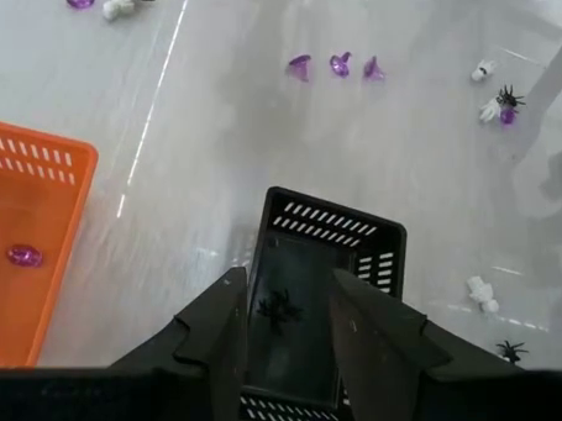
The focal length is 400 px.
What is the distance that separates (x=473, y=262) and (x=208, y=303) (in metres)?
0.370

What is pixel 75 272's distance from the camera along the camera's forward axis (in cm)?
27.6

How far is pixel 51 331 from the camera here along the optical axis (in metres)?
0.260

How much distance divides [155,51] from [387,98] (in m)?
0.230

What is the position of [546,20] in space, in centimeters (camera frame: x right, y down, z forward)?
(34.2, -24.6, 54.3)

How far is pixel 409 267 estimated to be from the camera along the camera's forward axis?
368 mm

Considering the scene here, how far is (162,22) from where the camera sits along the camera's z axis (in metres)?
0.356

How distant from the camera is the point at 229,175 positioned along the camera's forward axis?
0.336 m

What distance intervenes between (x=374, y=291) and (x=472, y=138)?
0.402m

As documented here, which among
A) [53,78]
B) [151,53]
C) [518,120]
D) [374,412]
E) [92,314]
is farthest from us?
[518,120]

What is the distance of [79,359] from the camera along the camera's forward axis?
0.261 metres

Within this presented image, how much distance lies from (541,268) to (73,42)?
48.8 centimetres

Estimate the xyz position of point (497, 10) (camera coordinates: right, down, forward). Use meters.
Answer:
(0.267, -0.248, 0.516)

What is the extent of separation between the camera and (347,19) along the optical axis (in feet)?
1.412

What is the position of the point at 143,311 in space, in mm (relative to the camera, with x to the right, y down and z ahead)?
(-100, 74, 284)

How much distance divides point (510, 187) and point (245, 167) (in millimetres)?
288

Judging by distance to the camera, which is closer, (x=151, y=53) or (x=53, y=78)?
(x=53, y=78)

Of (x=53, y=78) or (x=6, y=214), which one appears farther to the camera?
(x=53, y=78)

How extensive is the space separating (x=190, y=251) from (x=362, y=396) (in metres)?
0.241

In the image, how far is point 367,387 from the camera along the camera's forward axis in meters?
0.079

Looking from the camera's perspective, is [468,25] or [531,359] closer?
[531,359]

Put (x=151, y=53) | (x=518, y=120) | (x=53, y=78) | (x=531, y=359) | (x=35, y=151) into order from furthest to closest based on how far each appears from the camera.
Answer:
(x=518, y=120)
(x=531, y=359)
(x=151, y=53)
(x=53, y=78)
(x=35, y=151)

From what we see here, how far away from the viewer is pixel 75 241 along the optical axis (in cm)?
28.2
